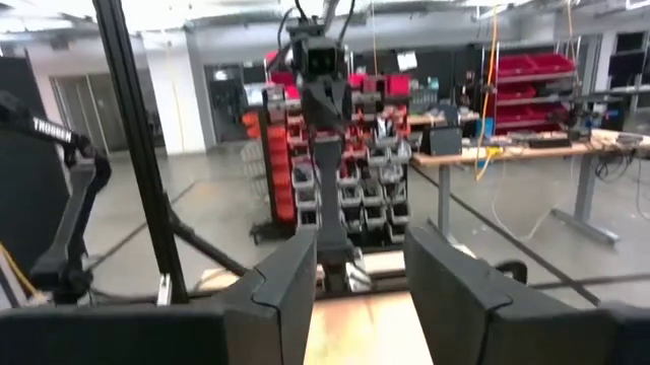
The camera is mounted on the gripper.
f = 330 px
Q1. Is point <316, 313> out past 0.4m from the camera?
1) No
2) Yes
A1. 2

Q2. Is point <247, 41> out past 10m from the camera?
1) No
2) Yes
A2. 1

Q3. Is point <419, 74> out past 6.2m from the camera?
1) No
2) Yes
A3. 1

